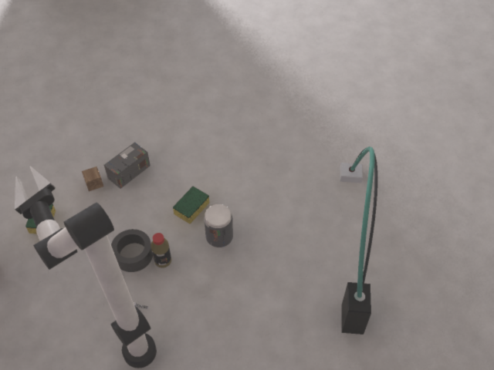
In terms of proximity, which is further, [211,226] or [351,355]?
[211,226]

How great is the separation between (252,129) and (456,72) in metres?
0.77

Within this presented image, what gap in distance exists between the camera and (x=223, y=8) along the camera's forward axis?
7.860ft

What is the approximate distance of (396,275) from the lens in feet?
5.59

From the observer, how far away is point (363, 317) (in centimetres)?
152.3

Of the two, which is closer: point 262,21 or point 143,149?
point 143,149

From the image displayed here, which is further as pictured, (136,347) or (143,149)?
(143,149)

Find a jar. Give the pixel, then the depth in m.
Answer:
[218,226], 1.669 m

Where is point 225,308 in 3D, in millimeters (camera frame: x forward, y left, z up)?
(1645, 56, -326)

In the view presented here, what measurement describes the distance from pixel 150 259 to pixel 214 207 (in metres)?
0.23

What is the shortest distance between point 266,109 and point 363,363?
35.31 inches

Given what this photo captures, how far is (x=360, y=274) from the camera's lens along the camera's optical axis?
1.47m

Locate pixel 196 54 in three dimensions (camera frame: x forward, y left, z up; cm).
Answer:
(224.1, 18.1, 46.9)

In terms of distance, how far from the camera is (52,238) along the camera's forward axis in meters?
1.28

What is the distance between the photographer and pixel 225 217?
1.68m

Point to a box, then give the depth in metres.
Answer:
[127,165], 1.848 metres

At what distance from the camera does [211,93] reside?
2122 mm

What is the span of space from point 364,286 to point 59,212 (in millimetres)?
904

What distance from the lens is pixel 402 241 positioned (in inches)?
69.64
